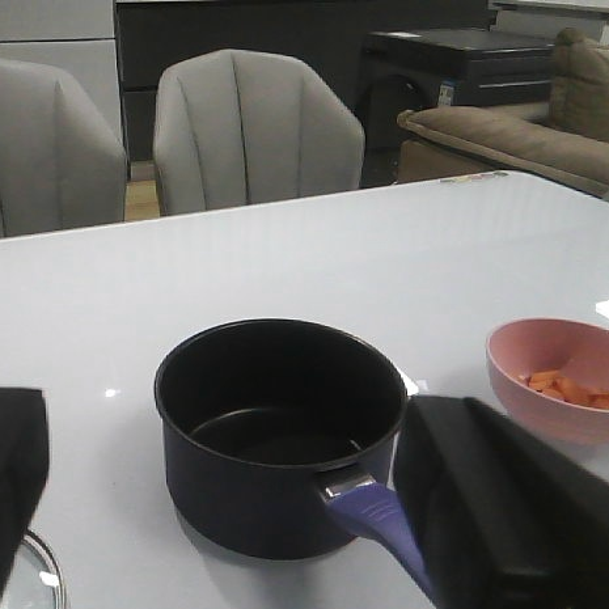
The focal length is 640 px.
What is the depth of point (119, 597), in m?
0.390
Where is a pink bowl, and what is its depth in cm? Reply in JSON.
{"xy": [591, 354], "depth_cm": 55.7}
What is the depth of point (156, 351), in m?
0.631
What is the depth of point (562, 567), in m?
0.073
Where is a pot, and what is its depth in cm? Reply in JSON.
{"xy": [282, 409], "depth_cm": 52.9}
